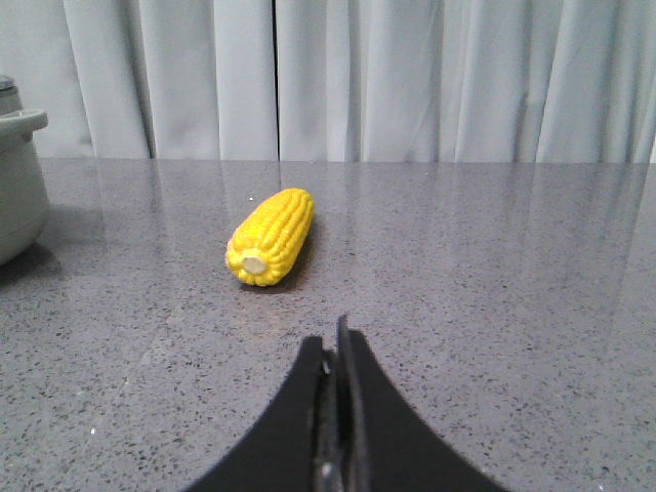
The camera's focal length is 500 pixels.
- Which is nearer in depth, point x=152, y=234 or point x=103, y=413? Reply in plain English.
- The closer one is point x=103, y=413.
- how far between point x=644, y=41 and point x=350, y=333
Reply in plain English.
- Around 0.773 metres, point to point.
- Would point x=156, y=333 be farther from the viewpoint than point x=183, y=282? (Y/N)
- N
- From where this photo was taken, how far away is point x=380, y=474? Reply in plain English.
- Close to 0.064 metres.
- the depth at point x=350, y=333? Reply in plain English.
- Roughly 0.114 metres.
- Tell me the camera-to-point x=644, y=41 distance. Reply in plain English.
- It's roughly 0.691 metres from the lens.
